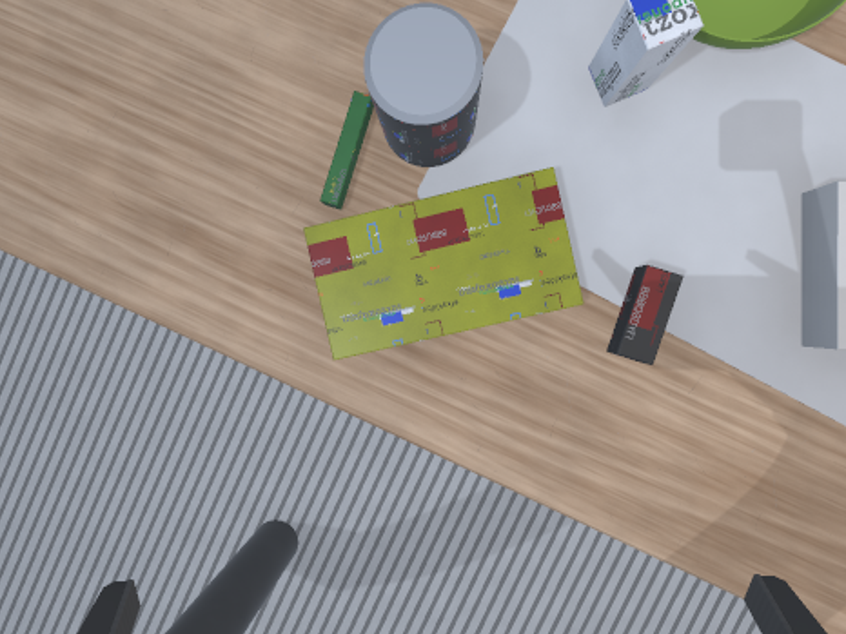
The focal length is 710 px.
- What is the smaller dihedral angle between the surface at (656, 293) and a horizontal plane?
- 0°
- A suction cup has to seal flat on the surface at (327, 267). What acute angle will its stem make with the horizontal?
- 90°
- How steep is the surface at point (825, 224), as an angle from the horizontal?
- 90°
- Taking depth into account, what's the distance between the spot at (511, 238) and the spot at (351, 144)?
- 129 millimetres
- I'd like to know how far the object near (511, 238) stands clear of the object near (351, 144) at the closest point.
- 10 millimetres
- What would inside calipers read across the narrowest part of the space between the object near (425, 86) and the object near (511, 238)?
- 23 millimetres
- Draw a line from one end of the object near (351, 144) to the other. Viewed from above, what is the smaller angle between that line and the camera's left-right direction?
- 72°
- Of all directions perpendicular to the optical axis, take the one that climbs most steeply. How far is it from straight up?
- 88°
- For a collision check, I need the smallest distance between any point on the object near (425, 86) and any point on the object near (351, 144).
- 8 millimetres
